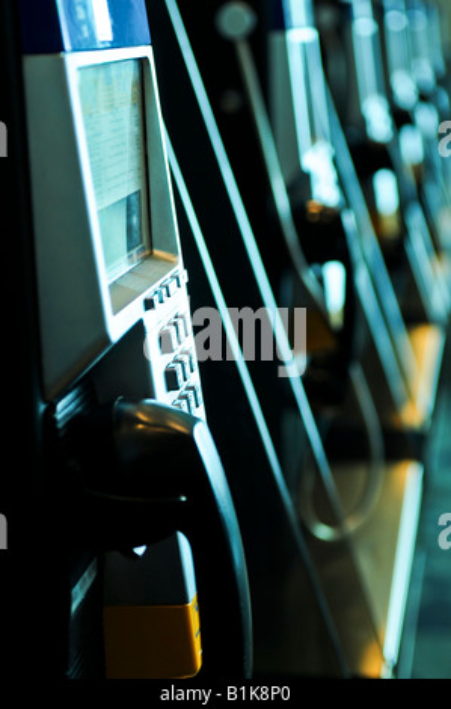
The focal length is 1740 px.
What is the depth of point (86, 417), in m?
1.024
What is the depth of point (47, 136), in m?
0.973
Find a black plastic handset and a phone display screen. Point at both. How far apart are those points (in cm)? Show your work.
Black plastic handset: pixel (168, 500), depth ≈ 102.2 cm
Phone display screen: pixel (118, 160), depth ≈ 109.4 cm
Offset in the image plane ≈ 21.0 cm
Depth offset = 109.4 - 102.2 = 7.2 cm
Distance = sqrt(offset in the image plane^2 + depth offset^2) = sqrt(21.0^2 + 7.2^2) = 22.2 cm
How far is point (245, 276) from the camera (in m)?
1.607
